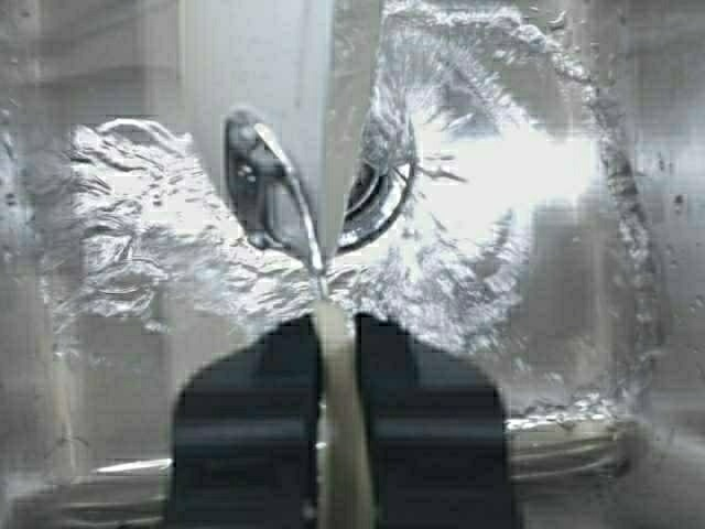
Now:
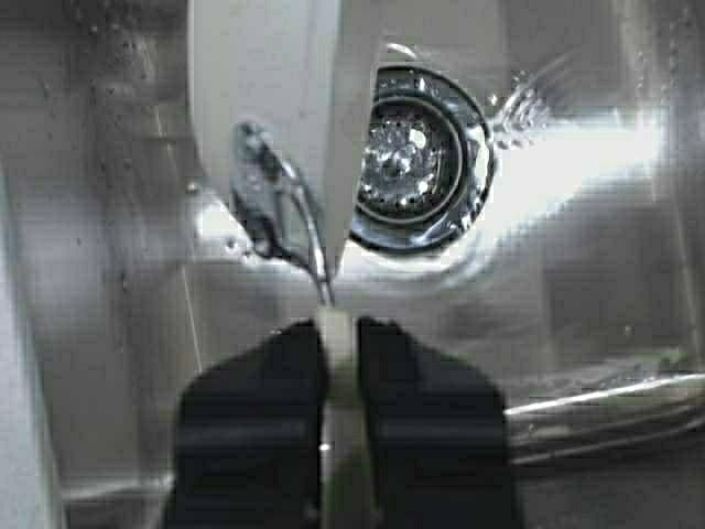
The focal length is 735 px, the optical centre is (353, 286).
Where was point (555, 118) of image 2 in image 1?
[489, 130]
